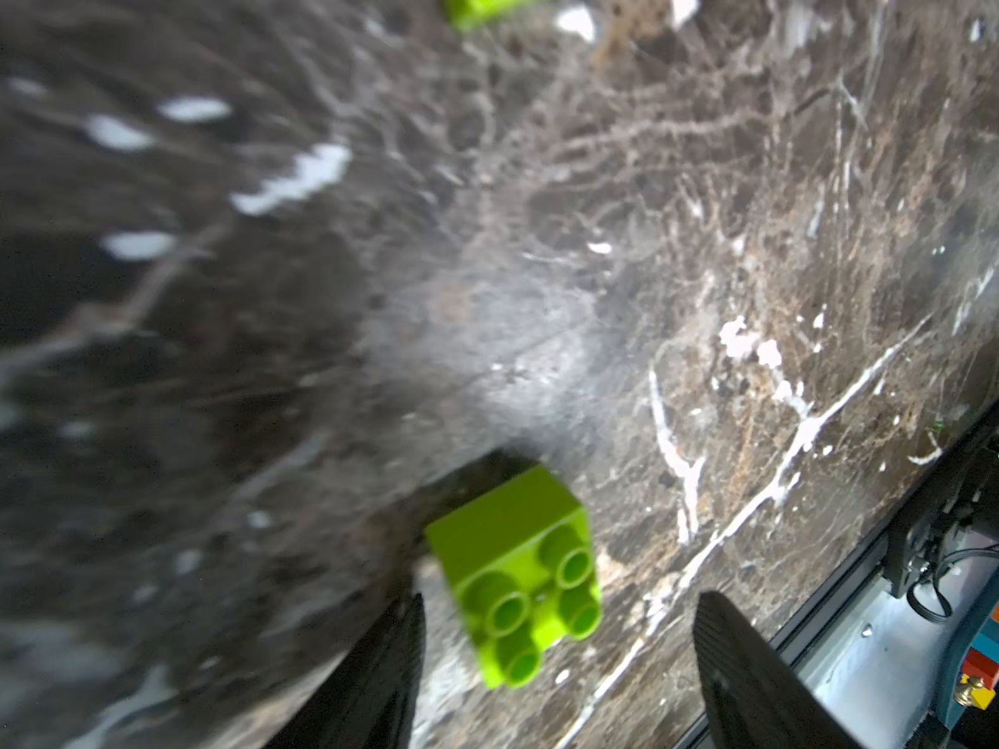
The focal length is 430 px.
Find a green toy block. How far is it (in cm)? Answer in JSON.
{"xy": [514, 543], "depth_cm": 8.8}
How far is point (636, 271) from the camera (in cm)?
10.7
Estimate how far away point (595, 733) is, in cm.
16.0
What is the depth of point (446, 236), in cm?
8.1
